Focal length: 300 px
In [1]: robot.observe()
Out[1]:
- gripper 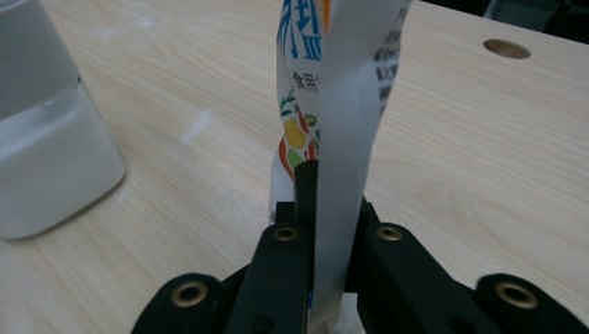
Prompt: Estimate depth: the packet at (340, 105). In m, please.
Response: 0.056 meters

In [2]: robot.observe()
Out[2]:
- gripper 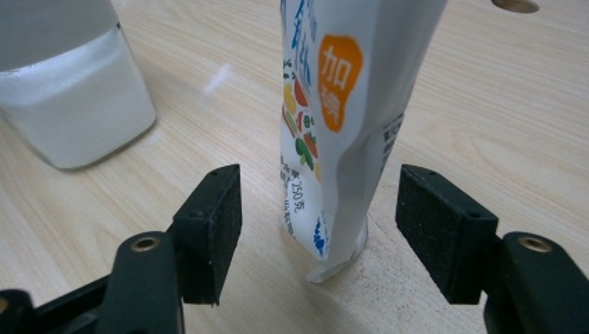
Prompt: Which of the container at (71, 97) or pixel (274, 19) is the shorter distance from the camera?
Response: the container at (71, 97)

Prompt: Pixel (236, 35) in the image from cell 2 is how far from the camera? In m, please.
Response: 0.286 meters

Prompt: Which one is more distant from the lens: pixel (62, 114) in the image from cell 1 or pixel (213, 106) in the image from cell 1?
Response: pixel (213, 106) in the image from cell 1

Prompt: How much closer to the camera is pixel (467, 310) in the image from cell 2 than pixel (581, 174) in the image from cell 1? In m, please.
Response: 0.071 meters

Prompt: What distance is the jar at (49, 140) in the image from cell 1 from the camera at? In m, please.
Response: 0.135 meters

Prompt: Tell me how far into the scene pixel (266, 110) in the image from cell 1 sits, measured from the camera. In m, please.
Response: 0.239 meters

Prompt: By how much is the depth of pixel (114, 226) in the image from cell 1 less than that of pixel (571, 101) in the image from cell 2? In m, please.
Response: 0.062 meters

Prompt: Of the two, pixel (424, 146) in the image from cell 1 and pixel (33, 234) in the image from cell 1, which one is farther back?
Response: pixel (424, 146) in the image from cell 1

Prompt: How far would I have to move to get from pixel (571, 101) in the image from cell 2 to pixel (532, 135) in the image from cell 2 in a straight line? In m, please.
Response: 0.061 meters

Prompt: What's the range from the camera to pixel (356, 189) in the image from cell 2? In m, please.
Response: 0.069 meters

